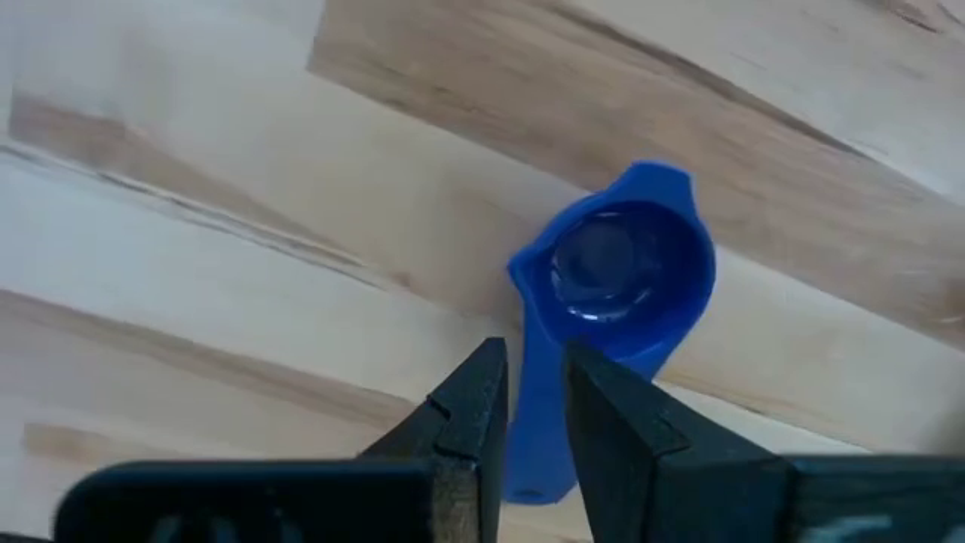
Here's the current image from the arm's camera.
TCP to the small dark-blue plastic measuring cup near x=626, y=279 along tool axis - 4.9 centimeters
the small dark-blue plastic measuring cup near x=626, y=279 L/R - right
